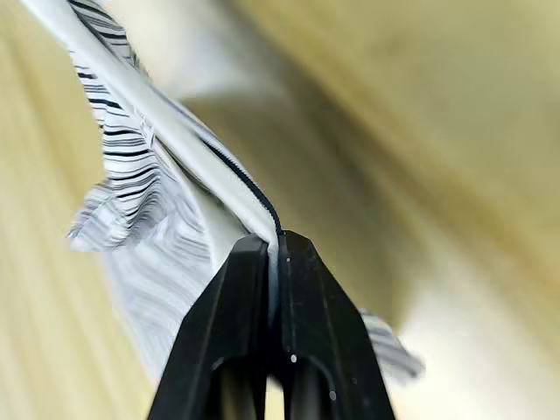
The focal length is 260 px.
What is the depth value of the point at (426,43)? [mm]
approx. 165 mm

distance from the point at (379,136) to the point at (329,222)? [mm]
approx. 69 mm

Please report the distance between the lens and the point at (379,136). [mm]
approx. 180 mm

I need to know: is the point at (329,222) over 110 mm from the camera?
yes

Which is nearer to the camera, would you say: the point at (470,26) or the point at (199,60)?
the point at (470,26)

